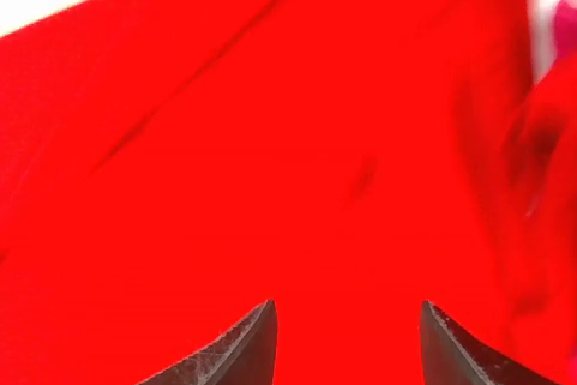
How far does the hand have to reach forward to get level with the red cloth seen at column 230, row 136?
1. 12 centimeters 2. 5 centimeters 3. 18 centimeters 4. 7 centimeters
1.

By how much, and which way, is the red cloth seen at column 230, row 136 off to the side of the gripper?
1. left 6 centimeters 2. right 6 centimeters
1.

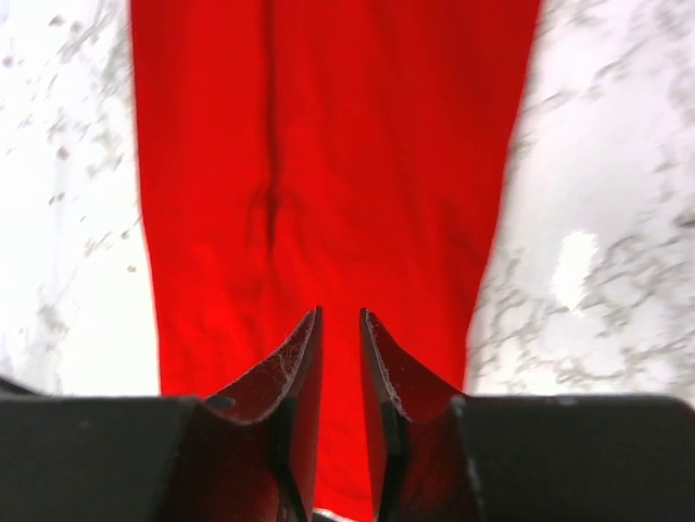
How far does the hand have to reach forward to get level with the red cloth seen at column 321, row 138?
1. 22 centimeters 2. 12 centimeters 3. 7 centimeters 4. 4 centimeters
2.

By how much, and which way, is the red cloth seen at column 321, row 138 off to the side of the gripper? [cm]
left 1 centimeter

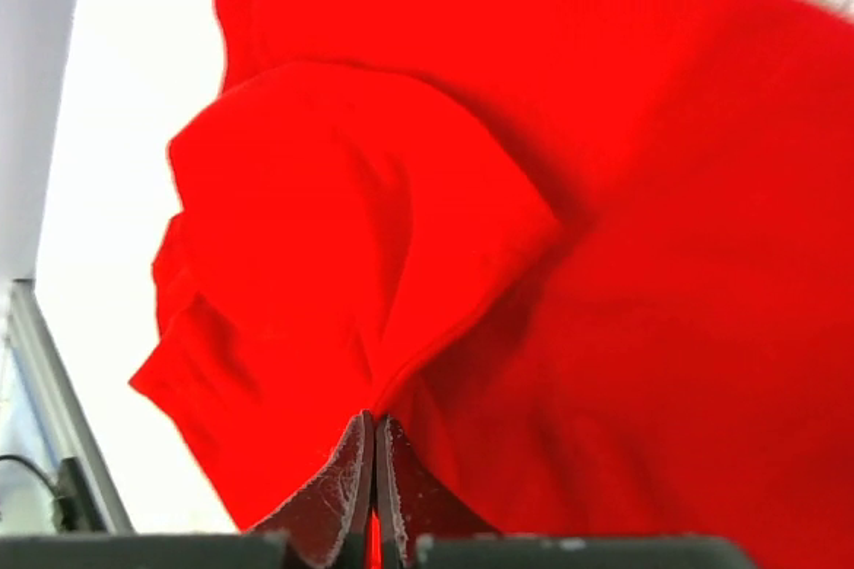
How far does the hand have to reach forward to get level with the red cloth seen at column 548, row 232?
1. 4 centimeters 2. 6 centimeters
1.

By how much, and which way, is the red cloth seen at column 548, row 232 off to the side of the gripper?
1. left 4 centimeters 2. right 4 centimeters
2.

